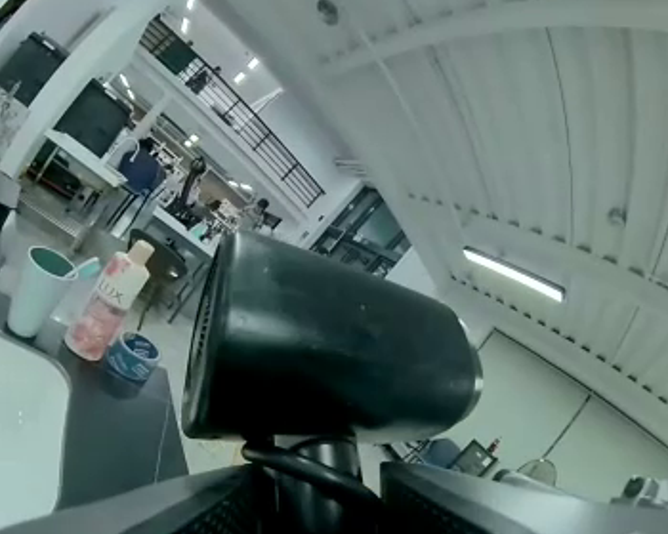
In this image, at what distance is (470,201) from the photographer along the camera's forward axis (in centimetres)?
293.8

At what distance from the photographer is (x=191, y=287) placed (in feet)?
8.334

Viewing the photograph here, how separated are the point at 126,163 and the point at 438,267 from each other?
4.400 metres

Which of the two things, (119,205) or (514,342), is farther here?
(514,342)

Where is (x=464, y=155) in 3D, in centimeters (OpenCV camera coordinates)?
(115.6, -102.9, 248.3)

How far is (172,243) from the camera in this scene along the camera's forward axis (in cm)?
239.2

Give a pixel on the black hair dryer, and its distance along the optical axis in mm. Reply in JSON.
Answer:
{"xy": [334, 348], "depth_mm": 94}

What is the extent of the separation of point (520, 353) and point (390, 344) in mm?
4690

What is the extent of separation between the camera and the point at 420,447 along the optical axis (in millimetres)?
3272

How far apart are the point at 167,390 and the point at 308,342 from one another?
53.2 centimetres

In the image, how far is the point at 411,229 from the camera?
408.4 centimetres

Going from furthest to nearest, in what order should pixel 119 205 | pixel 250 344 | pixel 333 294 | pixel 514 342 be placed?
pixel 514 342 > pixel 119 205 > pixel 333 294 > pixel 250 344

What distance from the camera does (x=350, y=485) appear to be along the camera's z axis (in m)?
0.083

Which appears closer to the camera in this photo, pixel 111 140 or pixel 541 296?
pixel 111 140

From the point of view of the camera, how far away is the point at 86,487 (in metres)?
0.191

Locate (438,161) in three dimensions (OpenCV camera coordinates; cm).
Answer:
(102.4, -107.6, 281.4)

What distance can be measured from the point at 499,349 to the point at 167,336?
4345mm

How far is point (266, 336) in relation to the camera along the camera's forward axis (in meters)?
0.086
